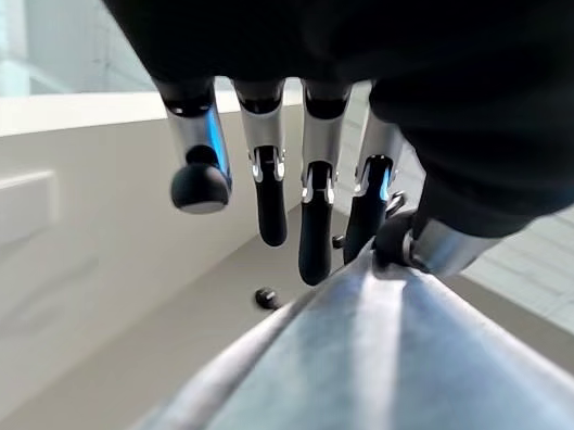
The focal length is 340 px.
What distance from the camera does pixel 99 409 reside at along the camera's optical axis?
0.57 m

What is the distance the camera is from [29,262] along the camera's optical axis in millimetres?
496

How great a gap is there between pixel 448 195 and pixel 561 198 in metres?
0.02

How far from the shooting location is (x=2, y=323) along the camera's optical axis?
19.48 inches

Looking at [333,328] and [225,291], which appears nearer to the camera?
[333,328]

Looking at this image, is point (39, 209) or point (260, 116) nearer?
point (260, 116)

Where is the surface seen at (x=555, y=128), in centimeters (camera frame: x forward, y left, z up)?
(5.5, -4.4, 1.4)

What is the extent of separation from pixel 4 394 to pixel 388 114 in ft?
2.38

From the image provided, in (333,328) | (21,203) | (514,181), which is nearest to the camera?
(514,181)

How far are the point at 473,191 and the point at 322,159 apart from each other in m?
0.08

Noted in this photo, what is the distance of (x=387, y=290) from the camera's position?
9.2cm

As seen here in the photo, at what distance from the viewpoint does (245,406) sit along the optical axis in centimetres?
9.6

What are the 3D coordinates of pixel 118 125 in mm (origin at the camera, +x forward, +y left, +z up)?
(530, 240, 126)

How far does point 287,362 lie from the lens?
8.4cm

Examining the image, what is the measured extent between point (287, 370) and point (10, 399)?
69.3 centimetres

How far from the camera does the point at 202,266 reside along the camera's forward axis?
83.7 cm

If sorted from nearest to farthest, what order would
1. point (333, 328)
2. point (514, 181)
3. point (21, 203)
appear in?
1. point (514, 181)
2. point (333, 328)
3. point (21, 203)

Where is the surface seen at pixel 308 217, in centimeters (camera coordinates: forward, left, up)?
(15.5, -1.0, -0.1)

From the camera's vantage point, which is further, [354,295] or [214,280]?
[214,280]

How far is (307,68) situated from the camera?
76mm

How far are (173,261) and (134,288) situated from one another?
0.10m

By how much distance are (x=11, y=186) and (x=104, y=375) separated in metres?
0.37

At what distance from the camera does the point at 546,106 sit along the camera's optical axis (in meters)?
0.05
